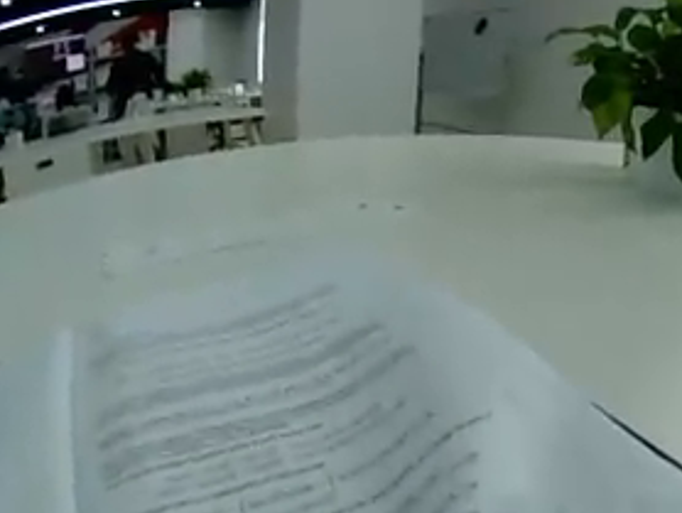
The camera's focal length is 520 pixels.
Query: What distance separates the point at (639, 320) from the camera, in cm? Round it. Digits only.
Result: 27
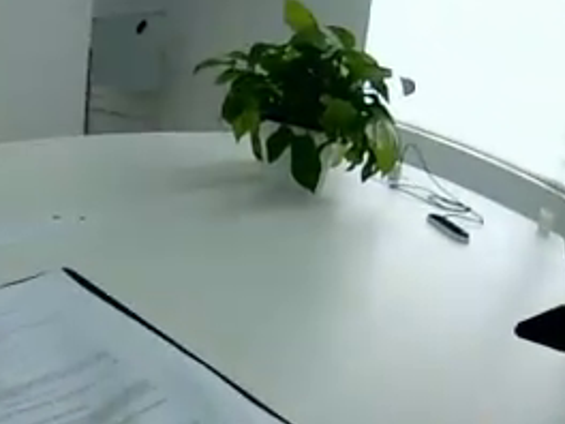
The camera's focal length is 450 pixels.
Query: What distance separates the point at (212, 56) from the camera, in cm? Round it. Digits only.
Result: 289
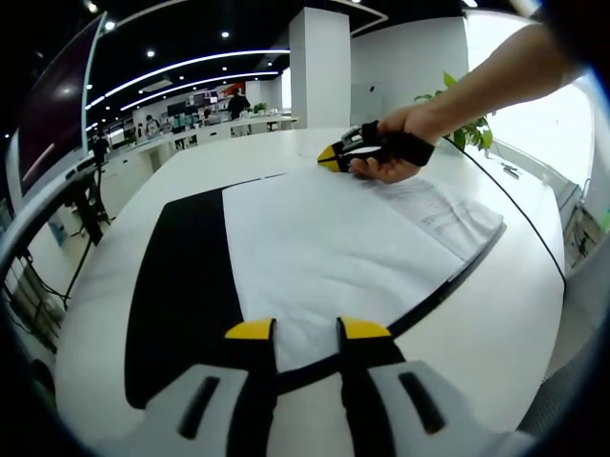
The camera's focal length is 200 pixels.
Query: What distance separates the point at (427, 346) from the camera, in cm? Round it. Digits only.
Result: 10
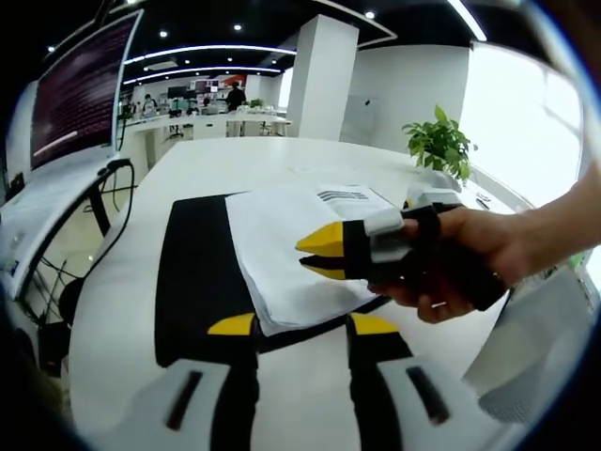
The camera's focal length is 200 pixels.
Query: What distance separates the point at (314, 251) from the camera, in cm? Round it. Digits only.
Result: 19
